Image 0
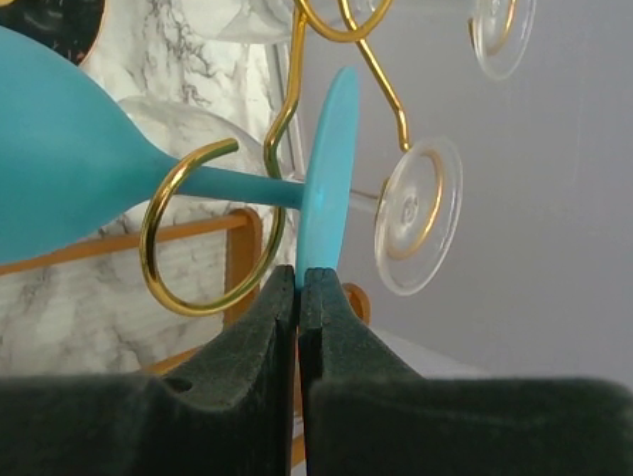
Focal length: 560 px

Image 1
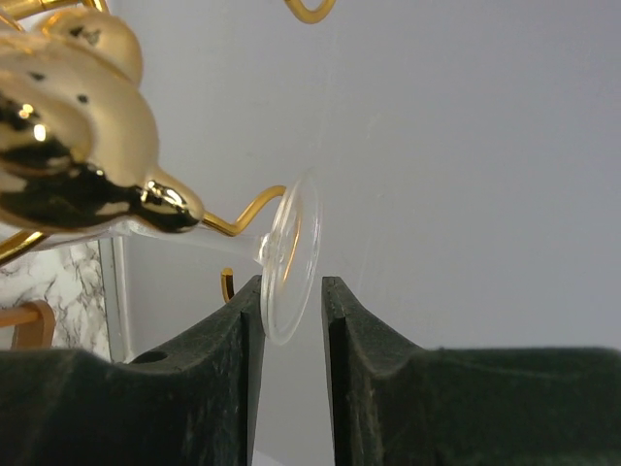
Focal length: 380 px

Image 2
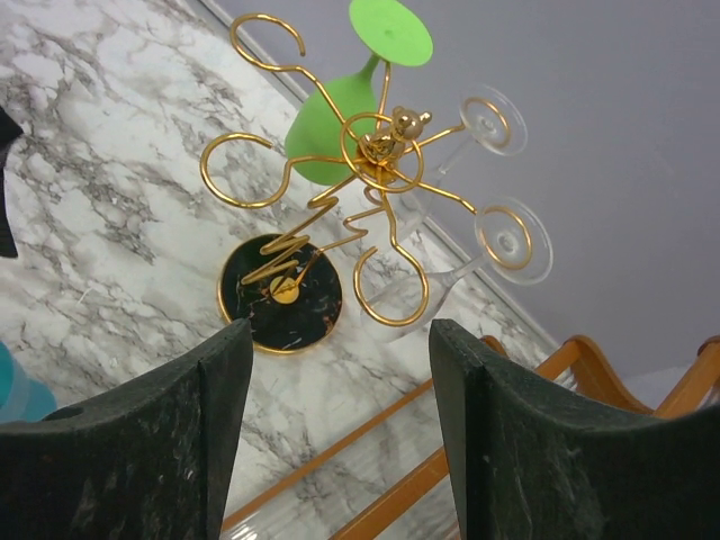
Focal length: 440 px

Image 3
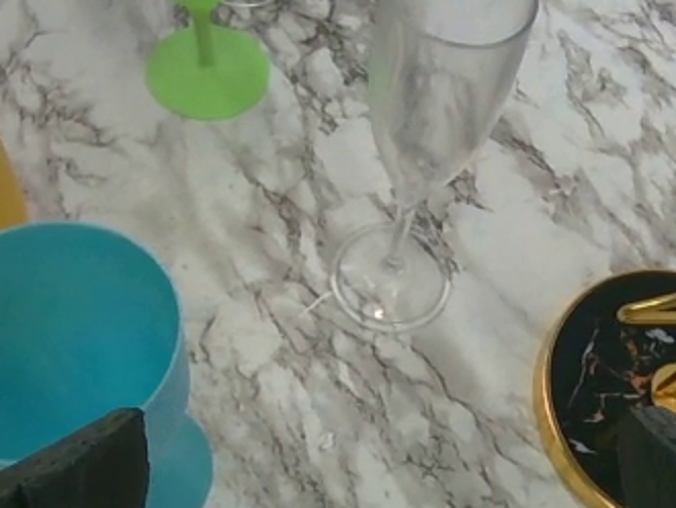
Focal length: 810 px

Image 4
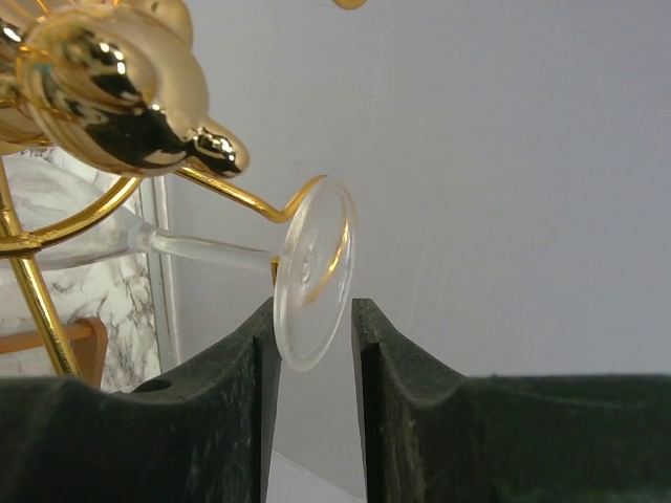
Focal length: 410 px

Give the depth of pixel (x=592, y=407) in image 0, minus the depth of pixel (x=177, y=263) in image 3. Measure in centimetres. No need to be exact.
-42
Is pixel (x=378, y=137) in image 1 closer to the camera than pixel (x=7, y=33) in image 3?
yes
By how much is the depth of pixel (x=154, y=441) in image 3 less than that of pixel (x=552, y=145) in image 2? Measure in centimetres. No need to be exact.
27
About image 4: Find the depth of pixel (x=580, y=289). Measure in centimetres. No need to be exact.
30
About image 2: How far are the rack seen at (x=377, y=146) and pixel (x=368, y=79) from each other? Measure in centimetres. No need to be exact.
12
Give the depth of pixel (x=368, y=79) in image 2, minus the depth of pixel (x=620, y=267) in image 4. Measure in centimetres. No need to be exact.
11
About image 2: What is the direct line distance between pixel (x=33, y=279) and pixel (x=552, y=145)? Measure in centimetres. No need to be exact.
60
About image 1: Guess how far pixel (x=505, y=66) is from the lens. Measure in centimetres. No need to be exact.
25
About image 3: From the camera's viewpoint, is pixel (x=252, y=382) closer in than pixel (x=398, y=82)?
no
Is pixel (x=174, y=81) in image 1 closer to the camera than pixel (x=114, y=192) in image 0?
no
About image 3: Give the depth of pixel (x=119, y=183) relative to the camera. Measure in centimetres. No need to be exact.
48
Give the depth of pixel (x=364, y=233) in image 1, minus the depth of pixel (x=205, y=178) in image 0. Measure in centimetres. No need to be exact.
18
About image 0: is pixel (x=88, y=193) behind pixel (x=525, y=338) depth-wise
no
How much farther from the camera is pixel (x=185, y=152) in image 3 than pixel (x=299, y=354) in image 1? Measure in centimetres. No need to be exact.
8
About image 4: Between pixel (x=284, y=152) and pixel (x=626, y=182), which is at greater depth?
pixel (x=284, y=152)
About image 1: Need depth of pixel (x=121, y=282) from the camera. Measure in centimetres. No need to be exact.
49
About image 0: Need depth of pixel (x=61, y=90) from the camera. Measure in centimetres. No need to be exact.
16
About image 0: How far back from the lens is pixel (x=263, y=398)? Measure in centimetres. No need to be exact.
7
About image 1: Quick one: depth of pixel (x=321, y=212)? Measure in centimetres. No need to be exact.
34
